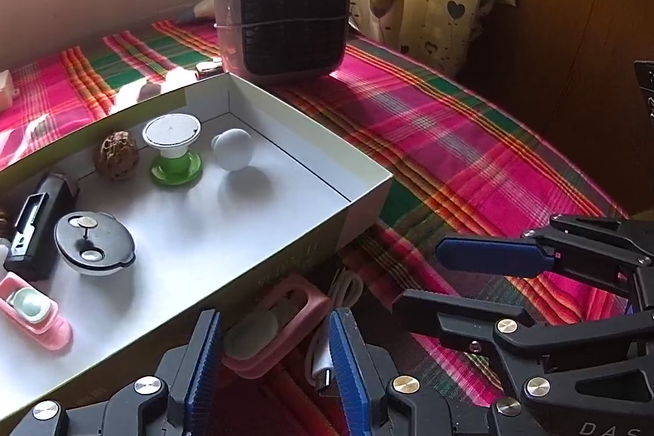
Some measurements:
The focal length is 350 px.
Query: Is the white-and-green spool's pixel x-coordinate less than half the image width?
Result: yes
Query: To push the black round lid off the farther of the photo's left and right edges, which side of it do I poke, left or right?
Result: left
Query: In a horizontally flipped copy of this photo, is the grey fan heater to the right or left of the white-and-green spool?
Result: left
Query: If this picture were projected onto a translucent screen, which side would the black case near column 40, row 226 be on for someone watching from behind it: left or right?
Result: right
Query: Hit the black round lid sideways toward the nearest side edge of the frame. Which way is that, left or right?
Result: left
